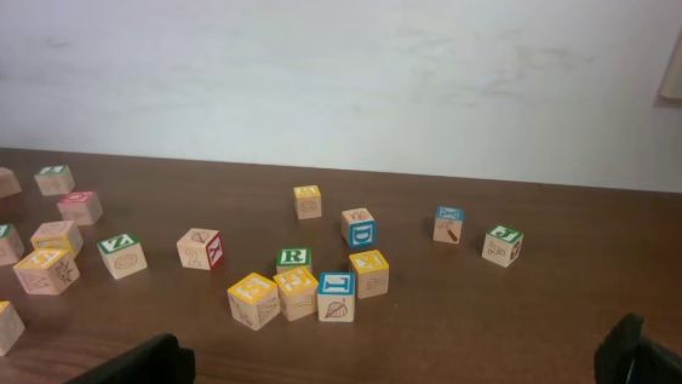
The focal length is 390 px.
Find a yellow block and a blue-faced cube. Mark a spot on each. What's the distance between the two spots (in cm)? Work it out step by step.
Yellow block: at (370, 262), depth ≈ 36.9 cm
Blue-faced cube: at (359, 223), depth ≈ 43.7 cm
Offset in the image plane ≈ 3.7 cm
Depth offset = 43.7 − 36.9 = 6.8 cm
Distance = √(offset in the image plane² + depth offset²) = √(3.7² + 6.8²) = 7.7 cm
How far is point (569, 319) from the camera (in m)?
0.356
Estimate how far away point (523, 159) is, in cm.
61.1
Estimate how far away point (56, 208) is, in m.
0.500
